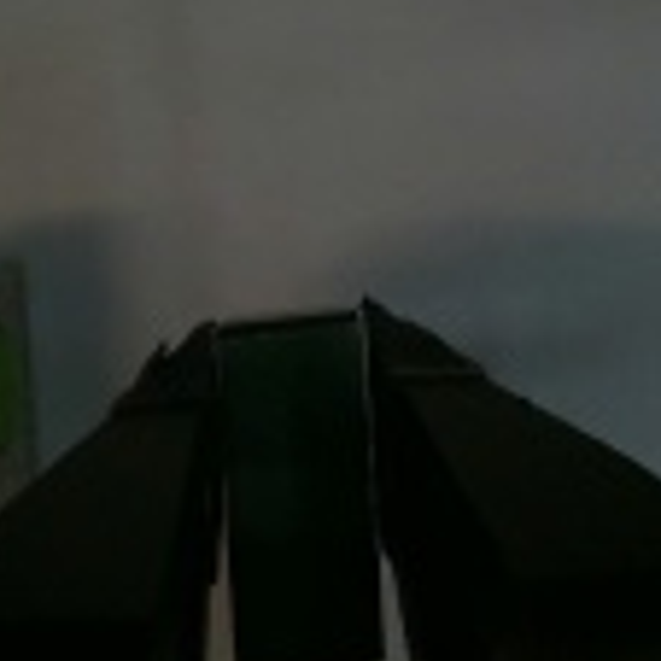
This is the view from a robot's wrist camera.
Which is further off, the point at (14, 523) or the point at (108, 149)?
point at (108, 149)
